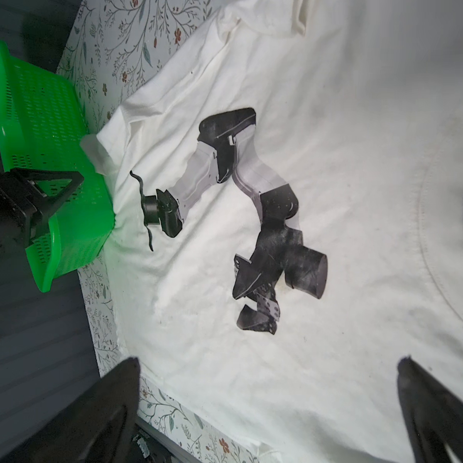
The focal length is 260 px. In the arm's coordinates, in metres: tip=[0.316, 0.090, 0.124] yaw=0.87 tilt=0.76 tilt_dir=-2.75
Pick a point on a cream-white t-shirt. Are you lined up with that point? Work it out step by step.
Cream-white t-shirt: pixel (353, 140)
Going straight down, the gripper lands at: (371, 283)
Offset right in the picture ≈ -0.016 m
Offset up in the picture ≈ 0.092 m
Picture right, in the arm's axes = (cos(yaw), sin(yaw)) = (cos(0.87), sin(0.87)) = (0.645, 0.764)
Picture up, in the arm's axes = (-sin(yaw), cos(yaw)) = (-0.764, 0.645)
Move = offset right · picture right + offset up · picture up = -0.016 · (0.645, 0.764) + 0.092 · (-0.764, 0.645) = (-0.081, 0.047) m
Goal = tip + move = (0.316, 0.090) + (-0.081, 0.047) = (0.235, 0.137) m
Distance to move = √((-0.081)² + 0.047²) = 0.094 m
Lined up (within 0.02 m)? 0.094 ≥ 0.02, so no
